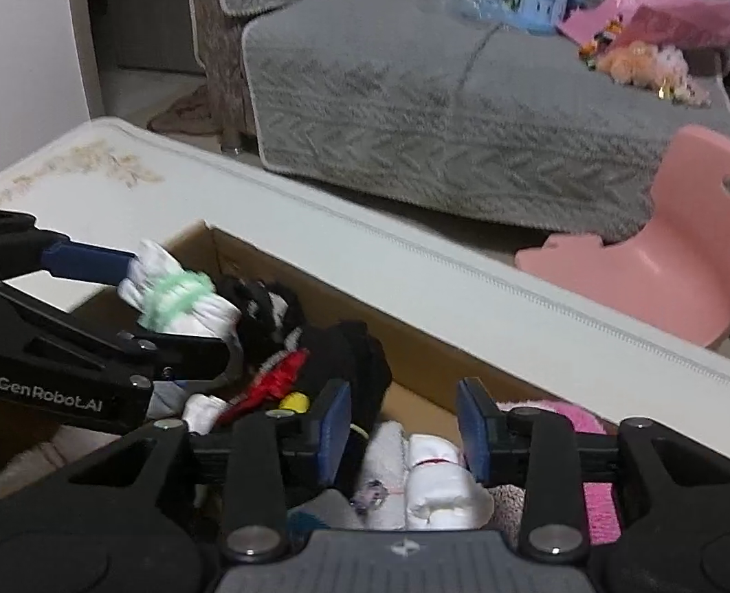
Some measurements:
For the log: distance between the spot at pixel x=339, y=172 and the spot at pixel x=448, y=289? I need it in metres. Best guess: 0.888 m.
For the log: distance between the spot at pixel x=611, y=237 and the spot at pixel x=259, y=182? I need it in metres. Best guess: 0.730 m.
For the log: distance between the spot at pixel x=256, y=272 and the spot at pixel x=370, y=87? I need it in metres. Best guess: 0.819 m.
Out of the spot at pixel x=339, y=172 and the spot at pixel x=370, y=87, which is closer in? The nearer one is the spot at pixel x=370, y=87.
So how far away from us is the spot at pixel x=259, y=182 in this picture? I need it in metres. About 0.434 m.
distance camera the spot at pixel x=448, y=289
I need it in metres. 0.338 m, roughly.
